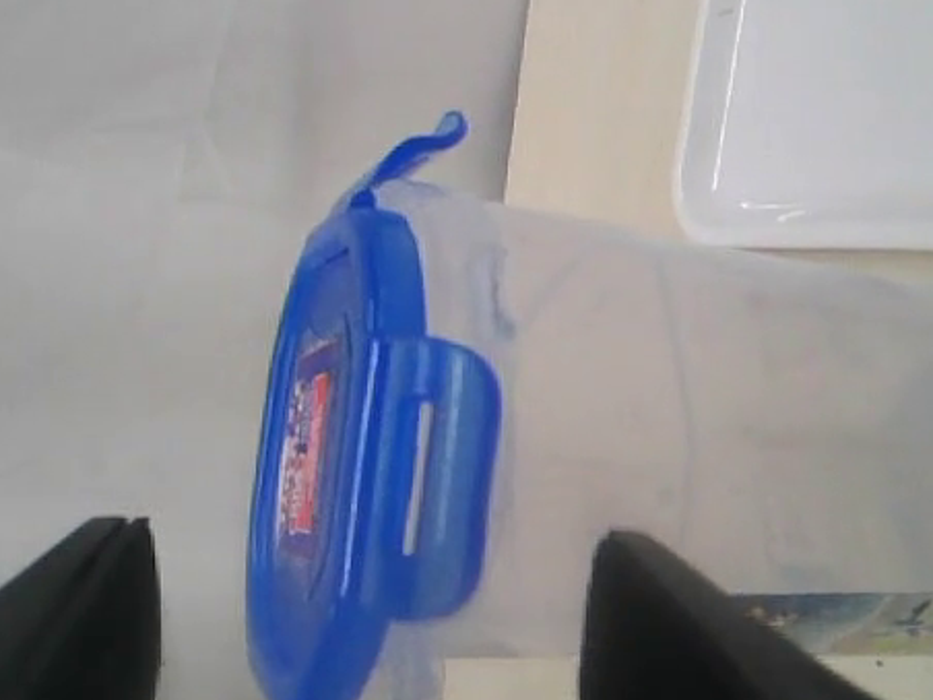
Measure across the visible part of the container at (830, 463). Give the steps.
Physical size ≈ 12.8 cm
Edges: (251, 526), (924, 287)
Size in the image = √((924 - 251)² + (526 - 287)²) = 714 px
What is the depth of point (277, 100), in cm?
56.8
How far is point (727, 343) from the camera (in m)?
0.16
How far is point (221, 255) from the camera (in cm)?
56.9
